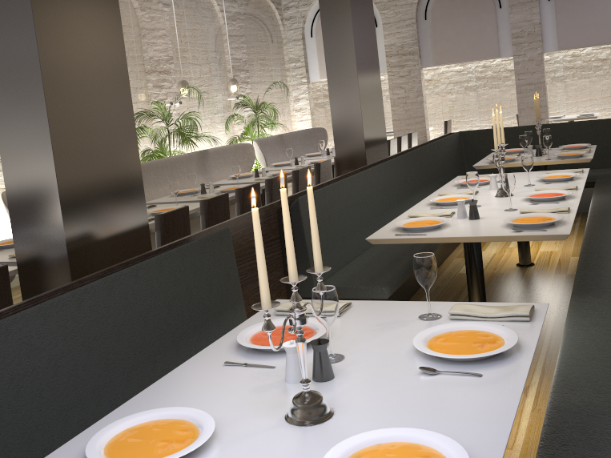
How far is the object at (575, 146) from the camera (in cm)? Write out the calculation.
Edge pixels: (560, 147), (590, 145)
Real span ≈ 32.5 cm
Span in the image = sqrt((590 - 560)^2 + (147 - 145)^2) = 30 px
Focal length ≈ 710 px
Distance from the camera = focal length * real span / span in the image = 710 * 32.5 / 30 = 769.2 cm
